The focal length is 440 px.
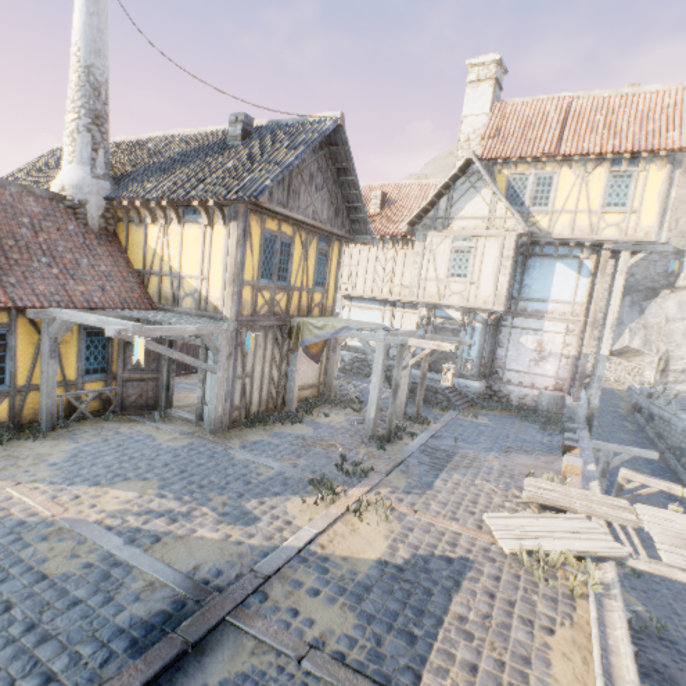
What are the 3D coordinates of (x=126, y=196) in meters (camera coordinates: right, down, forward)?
(-5.86, -3.96, 11.68)

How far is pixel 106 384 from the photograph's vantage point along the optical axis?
37.7 ft

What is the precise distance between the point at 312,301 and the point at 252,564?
9625 millimetres

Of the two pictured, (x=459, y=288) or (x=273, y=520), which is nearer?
(x=273, y=520)

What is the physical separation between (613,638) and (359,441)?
7202 mm

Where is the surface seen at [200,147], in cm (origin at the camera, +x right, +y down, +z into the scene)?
(-443, -600, 1355)

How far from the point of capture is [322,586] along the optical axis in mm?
5925

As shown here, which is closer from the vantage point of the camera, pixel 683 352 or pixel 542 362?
pixel 542 362

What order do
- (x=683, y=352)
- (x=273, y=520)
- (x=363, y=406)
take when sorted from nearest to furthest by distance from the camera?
1. (x=273, y=520)
2. (x=363, y=406)
3. (x=683, y=352)

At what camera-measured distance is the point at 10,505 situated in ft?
22.0

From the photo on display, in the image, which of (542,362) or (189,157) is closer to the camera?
(189,157)

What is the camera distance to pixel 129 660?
4.30 metres

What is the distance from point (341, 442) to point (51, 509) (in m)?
6.99

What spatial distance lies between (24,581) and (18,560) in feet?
1.62

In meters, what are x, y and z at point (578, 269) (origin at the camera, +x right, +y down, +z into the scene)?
(9.05, -2.81, 18.07)

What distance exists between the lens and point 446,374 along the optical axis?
11.8 metres

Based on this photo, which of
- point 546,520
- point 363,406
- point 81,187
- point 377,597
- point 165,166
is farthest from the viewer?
point 363,406

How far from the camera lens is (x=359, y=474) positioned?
31.8 feet

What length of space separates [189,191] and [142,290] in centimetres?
314

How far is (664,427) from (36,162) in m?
30.8

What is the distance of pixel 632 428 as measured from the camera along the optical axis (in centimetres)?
2507

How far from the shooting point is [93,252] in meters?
11.7

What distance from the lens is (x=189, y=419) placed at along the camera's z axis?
11869 millimetres
